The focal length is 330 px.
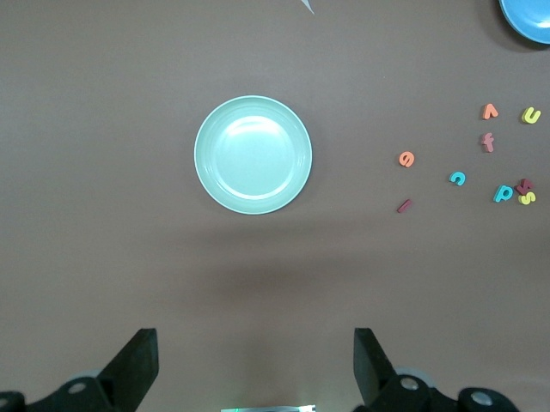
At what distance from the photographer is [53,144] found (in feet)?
1.885

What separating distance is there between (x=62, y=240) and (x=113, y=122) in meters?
0.239

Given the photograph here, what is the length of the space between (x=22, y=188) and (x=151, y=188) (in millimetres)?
231

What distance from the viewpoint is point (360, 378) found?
0.136 metres

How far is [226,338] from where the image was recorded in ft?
2.113

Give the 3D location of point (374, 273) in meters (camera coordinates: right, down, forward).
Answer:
(0.180, 0.119, 0.621)

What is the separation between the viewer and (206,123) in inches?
21.64

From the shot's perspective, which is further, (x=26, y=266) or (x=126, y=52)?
(x=26, y=266)

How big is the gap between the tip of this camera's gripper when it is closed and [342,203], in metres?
0.457

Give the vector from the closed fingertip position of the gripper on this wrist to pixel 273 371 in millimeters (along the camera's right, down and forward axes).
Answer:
(2, 259, 494)

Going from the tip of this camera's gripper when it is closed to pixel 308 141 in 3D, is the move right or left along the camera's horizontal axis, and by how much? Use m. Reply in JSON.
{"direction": "right", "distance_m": 0.061}

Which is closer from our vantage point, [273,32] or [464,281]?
[273,32]

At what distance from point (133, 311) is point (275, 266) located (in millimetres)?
286

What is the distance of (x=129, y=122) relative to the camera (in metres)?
0.568

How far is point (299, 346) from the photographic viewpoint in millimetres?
648

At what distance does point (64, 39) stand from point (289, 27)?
1.213 feet

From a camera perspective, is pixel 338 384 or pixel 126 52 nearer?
pixel 126 52

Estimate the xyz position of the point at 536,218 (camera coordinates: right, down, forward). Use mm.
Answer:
(474, 16, 604)

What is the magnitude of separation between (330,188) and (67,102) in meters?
0.475

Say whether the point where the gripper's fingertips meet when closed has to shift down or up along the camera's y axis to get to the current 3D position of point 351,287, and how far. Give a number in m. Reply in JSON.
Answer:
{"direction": "down", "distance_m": 0.083}

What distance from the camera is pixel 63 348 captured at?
64.7cm

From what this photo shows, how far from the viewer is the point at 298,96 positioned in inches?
22.15

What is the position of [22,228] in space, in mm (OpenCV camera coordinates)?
(-465, 35, 602)

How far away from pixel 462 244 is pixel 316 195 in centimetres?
28.8

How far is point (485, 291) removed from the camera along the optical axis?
62.9 cm
